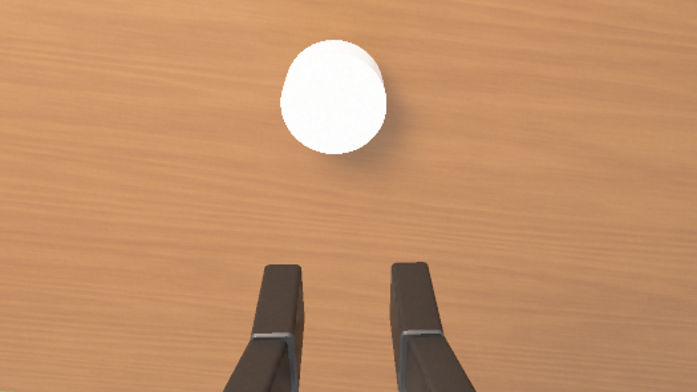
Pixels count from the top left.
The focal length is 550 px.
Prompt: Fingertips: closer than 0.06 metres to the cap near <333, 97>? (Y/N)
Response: N

